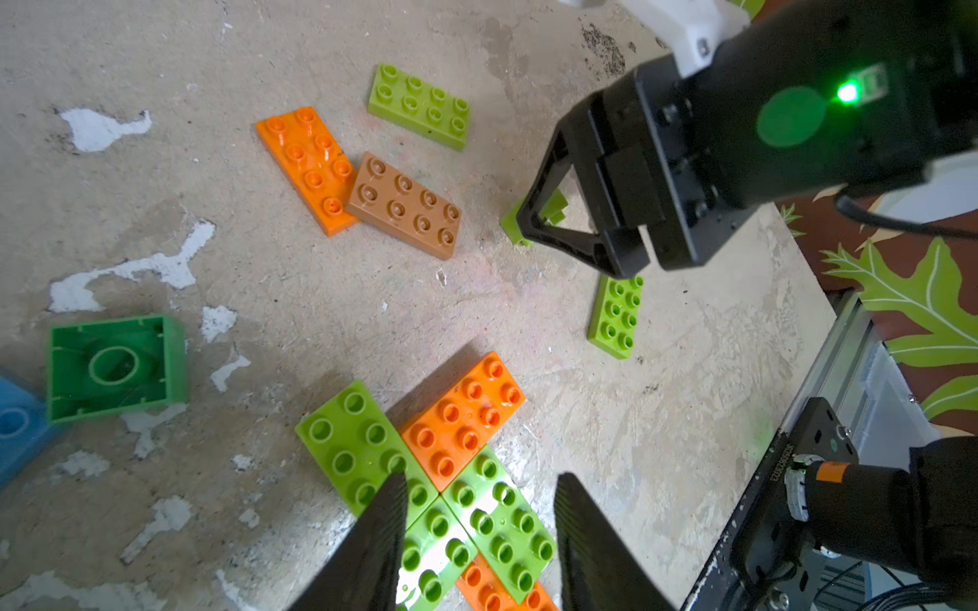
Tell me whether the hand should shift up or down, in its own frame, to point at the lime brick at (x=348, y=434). Down
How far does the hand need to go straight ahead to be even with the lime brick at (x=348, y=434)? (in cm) About 4.8 cm
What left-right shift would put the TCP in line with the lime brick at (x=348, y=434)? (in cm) 6.0 cm to the left
